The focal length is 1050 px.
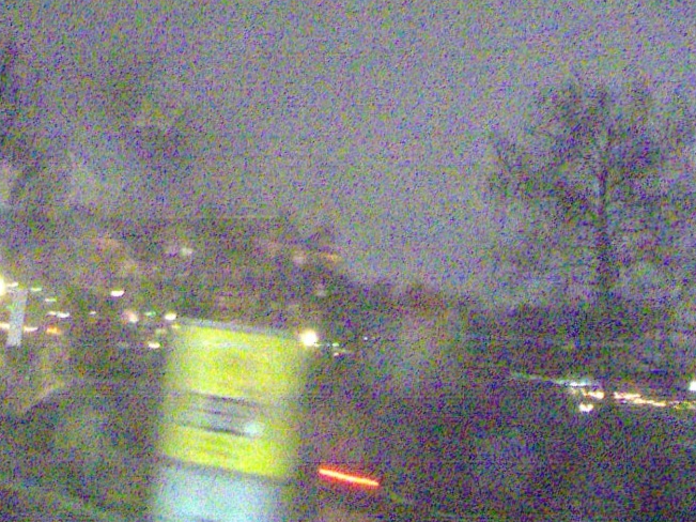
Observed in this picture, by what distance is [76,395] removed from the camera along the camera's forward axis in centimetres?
1862

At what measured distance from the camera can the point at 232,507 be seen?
7.18m

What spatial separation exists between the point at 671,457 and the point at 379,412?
515 centimetres

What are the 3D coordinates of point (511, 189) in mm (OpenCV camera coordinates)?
(5107, -2180, 36462)

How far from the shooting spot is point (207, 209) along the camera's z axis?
2504 inches

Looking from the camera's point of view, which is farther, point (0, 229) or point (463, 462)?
point (0, 229)

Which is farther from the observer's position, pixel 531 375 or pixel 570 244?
pixel 570 244

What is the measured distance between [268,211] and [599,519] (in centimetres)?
444

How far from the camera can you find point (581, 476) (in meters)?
9.35

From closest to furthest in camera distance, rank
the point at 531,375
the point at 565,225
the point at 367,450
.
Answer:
the point at 531,375 < the point at 367,450 < the point at 565,225

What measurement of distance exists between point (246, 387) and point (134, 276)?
182 ft

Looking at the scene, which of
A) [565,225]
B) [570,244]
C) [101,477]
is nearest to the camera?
[101,477]

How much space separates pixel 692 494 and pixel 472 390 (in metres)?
2.56

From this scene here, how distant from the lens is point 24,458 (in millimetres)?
10084

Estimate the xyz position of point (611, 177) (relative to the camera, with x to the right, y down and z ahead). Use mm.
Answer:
(7909, -2415, 35508)

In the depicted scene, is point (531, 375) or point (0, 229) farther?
point (0, 229)

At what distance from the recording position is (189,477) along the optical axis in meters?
7.22

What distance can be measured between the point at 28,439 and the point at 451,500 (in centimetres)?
472

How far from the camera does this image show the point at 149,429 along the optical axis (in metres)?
15.2

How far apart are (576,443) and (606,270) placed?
88.8 feet

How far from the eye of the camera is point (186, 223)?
6235cm

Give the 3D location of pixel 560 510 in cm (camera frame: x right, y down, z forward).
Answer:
(177, 207, 945)

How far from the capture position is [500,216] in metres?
36.2
